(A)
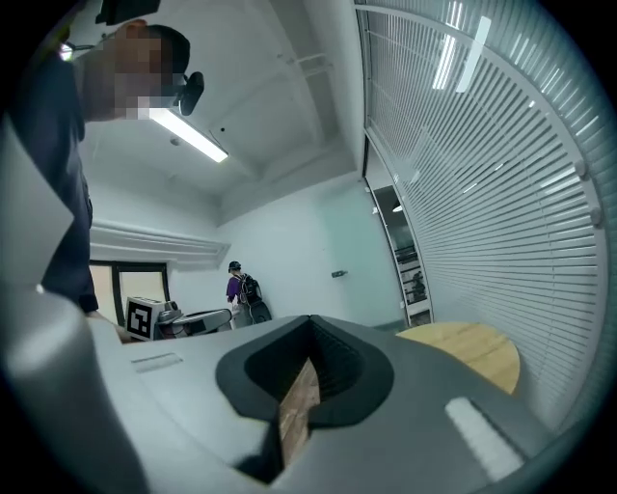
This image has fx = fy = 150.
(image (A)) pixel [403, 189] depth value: 1.0 m
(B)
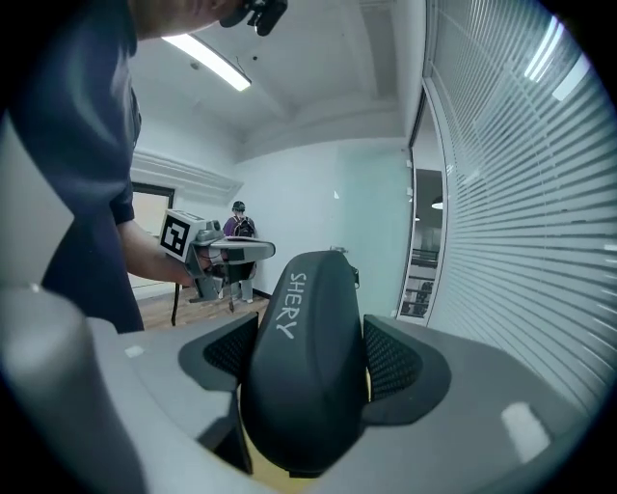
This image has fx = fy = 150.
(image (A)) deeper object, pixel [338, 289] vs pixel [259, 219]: pixel [259, 219]
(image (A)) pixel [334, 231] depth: 2.1 m
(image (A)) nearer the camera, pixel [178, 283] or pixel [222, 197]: pixel [178, 283]
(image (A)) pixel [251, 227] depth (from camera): 2.6 m
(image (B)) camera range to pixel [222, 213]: 2.7 m
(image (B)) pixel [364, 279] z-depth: 1.6 m
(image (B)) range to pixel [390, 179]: 1.4 m
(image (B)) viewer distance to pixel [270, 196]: 2.2 m
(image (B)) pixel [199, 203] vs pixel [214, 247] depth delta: 2.0 m
